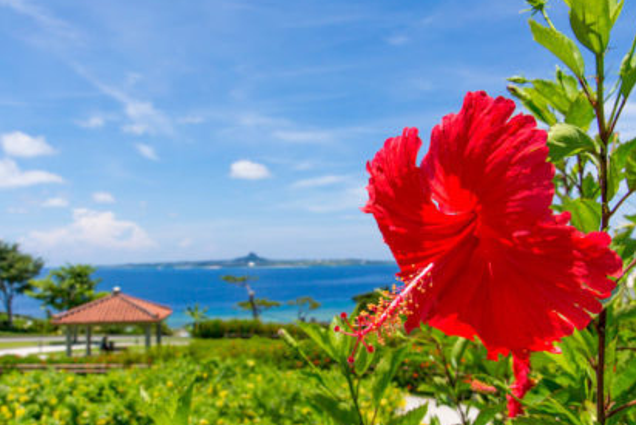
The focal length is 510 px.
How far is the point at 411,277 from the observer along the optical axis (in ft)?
2.08

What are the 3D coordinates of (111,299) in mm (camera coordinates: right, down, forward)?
(-7087, 2995, 17509)

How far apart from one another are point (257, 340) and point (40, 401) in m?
7.80

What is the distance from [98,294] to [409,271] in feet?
90.4

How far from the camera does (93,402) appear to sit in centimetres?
617

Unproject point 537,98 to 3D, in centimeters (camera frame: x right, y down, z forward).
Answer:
(32, -17, 76)

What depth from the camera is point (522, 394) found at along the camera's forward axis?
1.07 metres

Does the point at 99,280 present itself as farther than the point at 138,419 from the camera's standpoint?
Yes

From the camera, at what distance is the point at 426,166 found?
1.94 ft

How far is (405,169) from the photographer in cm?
58

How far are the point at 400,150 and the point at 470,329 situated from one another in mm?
223

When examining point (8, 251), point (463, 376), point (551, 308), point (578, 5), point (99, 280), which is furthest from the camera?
point (8, 251)

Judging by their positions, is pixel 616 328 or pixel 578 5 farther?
pixel 616 328

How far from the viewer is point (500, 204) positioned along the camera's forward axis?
0.51 meters

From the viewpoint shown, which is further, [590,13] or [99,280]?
[99,280]

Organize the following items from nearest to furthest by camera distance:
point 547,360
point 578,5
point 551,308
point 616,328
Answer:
point 551,308
point 578,5
point 616,328
point 547,360

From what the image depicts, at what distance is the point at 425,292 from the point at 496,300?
0.08 meters

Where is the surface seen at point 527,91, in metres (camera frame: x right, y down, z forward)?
(0.32, -0.18, 0.78)

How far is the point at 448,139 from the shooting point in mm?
536

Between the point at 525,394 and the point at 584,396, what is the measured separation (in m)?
0.20

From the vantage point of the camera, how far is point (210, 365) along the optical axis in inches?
334

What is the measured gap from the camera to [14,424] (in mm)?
5430

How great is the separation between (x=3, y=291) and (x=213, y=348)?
29339 millimetres
